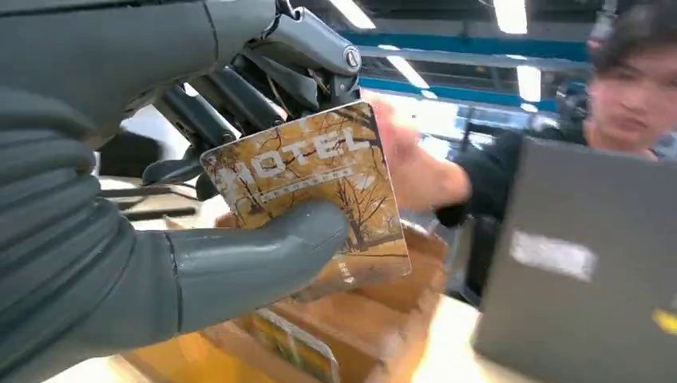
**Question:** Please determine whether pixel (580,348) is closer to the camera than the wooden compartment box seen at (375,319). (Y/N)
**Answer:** N

